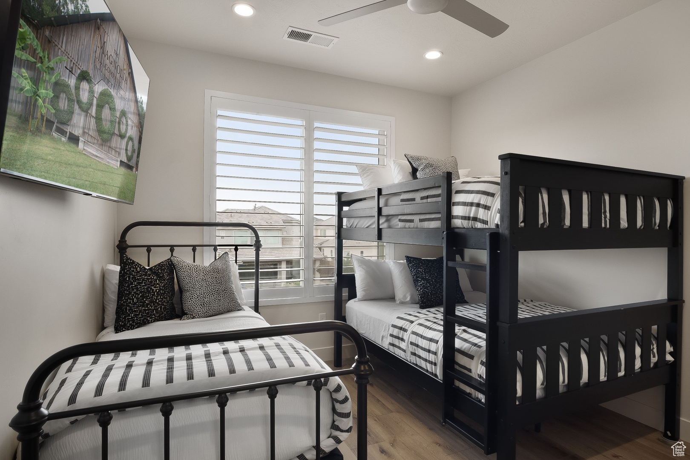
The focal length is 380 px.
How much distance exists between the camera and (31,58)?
0.95 meters

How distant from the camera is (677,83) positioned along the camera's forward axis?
216cm

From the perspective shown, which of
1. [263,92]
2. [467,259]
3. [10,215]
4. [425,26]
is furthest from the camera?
[467,259]

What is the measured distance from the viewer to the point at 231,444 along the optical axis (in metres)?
1.24

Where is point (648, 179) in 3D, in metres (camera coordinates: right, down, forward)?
(1.63, -0.27, 2.04)

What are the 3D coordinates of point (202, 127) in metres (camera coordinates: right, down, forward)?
(-1.11, -0.79, 2.94)

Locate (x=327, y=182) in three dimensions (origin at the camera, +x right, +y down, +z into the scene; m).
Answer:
(-0.15, -0.41, 3.32)

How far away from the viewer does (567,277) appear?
2750 mm

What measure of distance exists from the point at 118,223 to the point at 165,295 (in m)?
0.84

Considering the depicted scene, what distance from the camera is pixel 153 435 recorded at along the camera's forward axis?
46.2 inches

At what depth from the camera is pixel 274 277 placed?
10.3 ft

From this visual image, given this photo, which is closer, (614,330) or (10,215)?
(10,215)

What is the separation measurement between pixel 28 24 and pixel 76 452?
3.79 ft

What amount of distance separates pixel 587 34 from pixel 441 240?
1.91 metres

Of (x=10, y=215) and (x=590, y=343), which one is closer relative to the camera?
(x=10, y=215)

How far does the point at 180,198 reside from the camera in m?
2.87

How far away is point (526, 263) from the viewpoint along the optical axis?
10.1 ft

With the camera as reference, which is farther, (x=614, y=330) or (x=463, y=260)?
(x=463, y=260)

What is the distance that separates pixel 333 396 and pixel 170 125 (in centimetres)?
238

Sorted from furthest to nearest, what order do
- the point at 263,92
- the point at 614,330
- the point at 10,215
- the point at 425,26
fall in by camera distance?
the point at 263,92, the point at 425,26, the point at 614,330, the point at 10,215

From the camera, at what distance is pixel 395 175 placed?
2990 mm

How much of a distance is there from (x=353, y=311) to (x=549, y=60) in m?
2.47

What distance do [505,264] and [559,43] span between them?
2.07m
